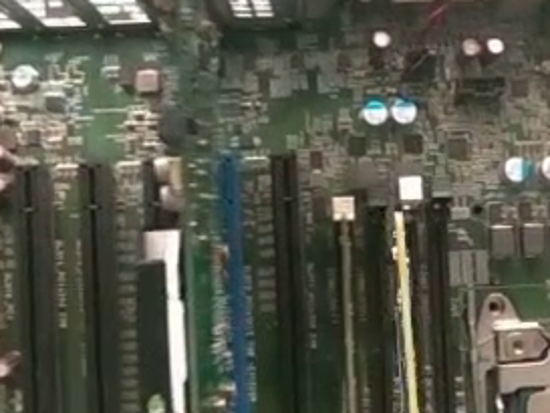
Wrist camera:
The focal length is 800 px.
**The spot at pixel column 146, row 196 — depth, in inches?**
~10.3 inches.

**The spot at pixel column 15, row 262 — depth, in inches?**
~10.5 inches.

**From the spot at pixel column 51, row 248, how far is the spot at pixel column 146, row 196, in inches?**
~1.4 inches.

